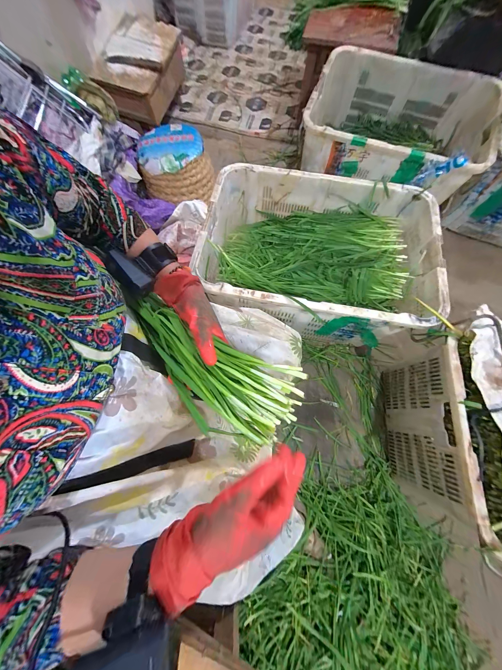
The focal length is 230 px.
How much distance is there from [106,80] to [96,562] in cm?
190.1

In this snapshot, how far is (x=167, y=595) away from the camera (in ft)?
0.634

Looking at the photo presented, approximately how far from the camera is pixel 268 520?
220 mm

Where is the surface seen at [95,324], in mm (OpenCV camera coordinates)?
(-143, -10, 208)

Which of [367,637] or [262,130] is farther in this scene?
[262,130]

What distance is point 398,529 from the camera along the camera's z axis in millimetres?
719

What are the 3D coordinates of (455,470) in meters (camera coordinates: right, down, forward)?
(0.465, 0.305, 0.523)

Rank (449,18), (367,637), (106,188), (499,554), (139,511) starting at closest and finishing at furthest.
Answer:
(106,188)
(139,511)
(499,554)
(367,637)
(449,18)

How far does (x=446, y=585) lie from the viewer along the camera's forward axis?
0.715 m

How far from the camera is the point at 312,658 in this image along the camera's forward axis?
1.855 ft

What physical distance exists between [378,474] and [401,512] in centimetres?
12.2

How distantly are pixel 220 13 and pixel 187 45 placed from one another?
312 millimetres

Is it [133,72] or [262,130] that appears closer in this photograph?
[133,72]

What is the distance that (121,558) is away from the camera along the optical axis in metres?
0.235

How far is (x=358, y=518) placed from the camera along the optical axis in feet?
2.297

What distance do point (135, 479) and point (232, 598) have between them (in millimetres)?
273

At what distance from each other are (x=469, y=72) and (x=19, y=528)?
1.876m

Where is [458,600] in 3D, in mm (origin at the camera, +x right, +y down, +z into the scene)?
(645, 820, 722)

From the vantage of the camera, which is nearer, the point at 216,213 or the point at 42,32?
the point at 216,213

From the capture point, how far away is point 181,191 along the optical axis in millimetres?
1029

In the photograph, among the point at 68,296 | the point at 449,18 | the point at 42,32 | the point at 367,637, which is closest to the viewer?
the point at 68,296

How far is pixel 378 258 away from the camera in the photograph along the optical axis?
2.476ft

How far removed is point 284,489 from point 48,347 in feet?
0.839
